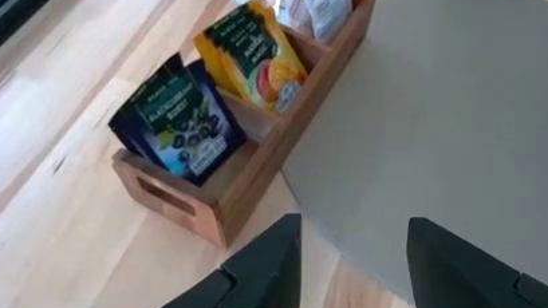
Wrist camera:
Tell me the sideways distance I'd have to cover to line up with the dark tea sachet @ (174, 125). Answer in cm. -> left by 10
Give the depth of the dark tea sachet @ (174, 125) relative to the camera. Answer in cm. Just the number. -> 26
